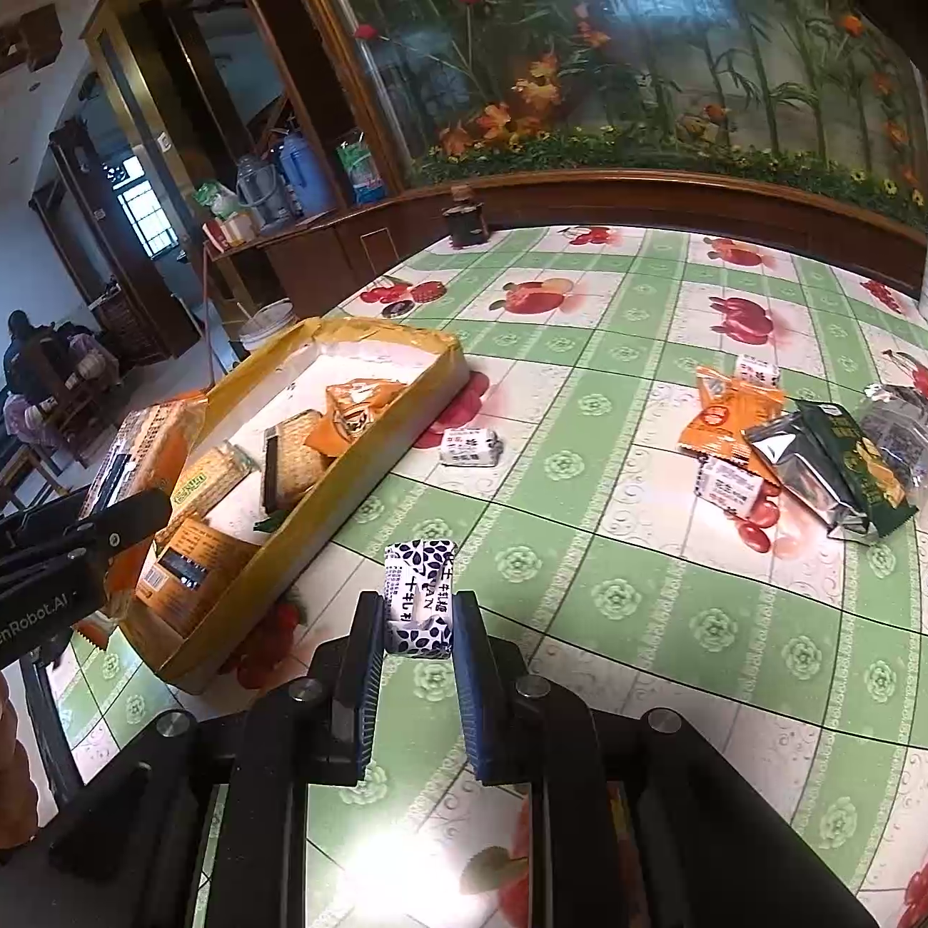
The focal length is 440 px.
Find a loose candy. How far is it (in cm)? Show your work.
Position in the image: (472, 446)
Edges: (439, 446), (503, 448)
Size in the image = sqrt((503 - 439)^2 + (448 - 446)^2) = 64 px
Actual size ≈ 3.8 cm
Depth = focal length * actual size / size in the image = 440 * 3.8 / 64 = 26.1 cm
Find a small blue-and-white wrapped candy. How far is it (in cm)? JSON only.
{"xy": [420, 596], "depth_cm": 11.4}
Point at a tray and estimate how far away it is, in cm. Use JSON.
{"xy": [402, 421], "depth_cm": 27.3}
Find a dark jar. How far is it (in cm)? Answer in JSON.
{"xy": [465, 221], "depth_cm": 53.6}
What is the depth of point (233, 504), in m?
0.309
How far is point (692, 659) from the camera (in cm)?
14.7
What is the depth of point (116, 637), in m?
0.254
